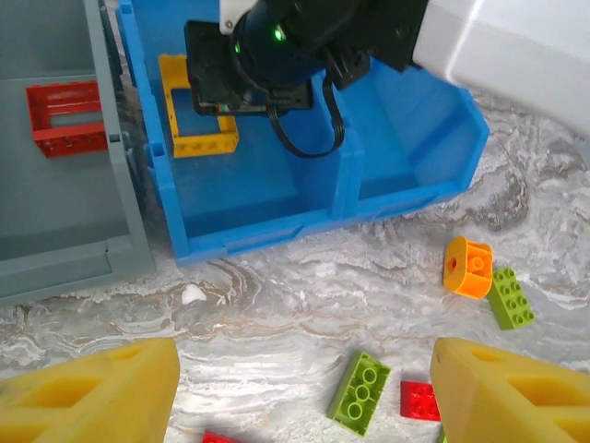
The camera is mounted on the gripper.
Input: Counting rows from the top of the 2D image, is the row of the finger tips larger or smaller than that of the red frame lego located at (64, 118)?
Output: larger
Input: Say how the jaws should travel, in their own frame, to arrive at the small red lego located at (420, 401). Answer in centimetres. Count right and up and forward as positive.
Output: [10.9, -22.0, 16.1]
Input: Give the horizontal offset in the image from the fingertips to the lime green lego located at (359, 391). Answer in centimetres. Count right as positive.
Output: 5.1
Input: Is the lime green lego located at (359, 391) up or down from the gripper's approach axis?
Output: down
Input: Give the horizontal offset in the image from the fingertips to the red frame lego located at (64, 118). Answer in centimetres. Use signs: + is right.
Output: -24.0
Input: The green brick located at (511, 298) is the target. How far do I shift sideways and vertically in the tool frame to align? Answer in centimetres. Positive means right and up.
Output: [22.8, -17.3]
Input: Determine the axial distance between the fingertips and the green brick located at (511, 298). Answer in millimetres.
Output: 253
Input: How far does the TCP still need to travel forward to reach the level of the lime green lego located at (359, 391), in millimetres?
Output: 159
